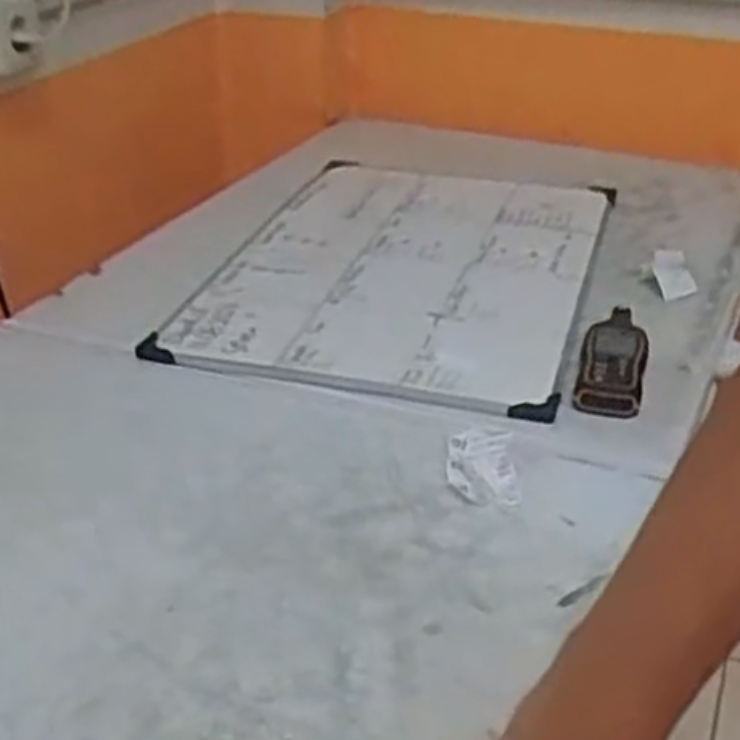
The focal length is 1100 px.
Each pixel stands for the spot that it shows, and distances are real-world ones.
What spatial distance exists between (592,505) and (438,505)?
121 mm

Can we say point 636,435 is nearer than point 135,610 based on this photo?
No

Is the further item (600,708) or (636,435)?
(636,435)

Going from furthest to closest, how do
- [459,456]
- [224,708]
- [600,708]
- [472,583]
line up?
[459,456] > [472,583] > [224,708] > [600,708]

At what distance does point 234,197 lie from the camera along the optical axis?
4.784 ft

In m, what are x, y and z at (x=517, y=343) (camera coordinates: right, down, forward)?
(0.146, -0.026, 1.088)

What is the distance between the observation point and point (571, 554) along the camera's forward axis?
798 millimetres

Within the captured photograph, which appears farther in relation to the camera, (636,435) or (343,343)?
(343,343)

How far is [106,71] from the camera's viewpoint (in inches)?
51.30

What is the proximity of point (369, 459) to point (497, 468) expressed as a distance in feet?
0.347

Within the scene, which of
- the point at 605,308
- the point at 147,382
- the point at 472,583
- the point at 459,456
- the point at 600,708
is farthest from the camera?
the point at 605,308

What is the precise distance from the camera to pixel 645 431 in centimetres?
94.9

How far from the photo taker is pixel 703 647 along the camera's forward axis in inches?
13.97

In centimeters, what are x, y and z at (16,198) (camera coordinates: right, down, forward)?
(-42.7, -20.7, 137.0)

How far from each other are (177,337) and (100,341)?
75 mm

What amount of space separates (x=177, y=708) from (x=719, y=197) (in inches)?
41.93

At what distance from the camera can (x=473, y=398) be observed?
0.986 metres

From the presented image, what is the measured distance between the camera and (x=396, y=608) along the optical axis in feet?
2.399

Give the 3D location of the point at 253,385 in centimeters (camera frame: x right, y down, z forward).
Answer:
(-10.5, 1.4, 99.9)

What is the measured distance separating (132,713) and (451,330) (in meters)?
0.565

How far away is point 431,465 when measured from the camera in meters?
0.900

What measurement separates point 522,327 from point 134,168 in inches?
25.19

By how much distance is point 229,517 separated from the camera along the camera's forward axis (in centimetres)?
80.4
